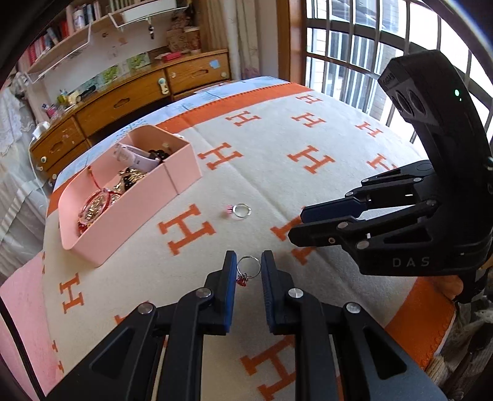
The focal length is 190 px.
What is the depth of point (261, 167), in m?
0.222
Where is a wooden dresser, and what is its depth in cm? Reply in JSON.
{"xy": [129, 96], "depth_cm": 65.5}
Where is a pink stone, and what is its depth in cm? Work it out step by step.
Pixel: (240, 210)
Opposite edges: (229, 213), (250, 208)
Size in the image = sqrt((250 - 229)^2 + (213 - 208)^2) = 22 px
Physical size: about 2.2 cm
Distance from the camera = focal length * physical size / size in the image = 190 * 2.2 / 22 = 19.0 cm
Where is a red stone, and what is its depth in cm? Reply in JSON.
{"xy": [247, 269], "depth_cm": 15.2}
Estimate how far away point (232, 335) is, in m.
0.121
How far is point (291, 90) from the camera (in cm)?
38.5
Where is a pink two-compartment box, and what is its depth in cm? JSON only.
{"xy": [144, 204], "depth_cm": 17.5}
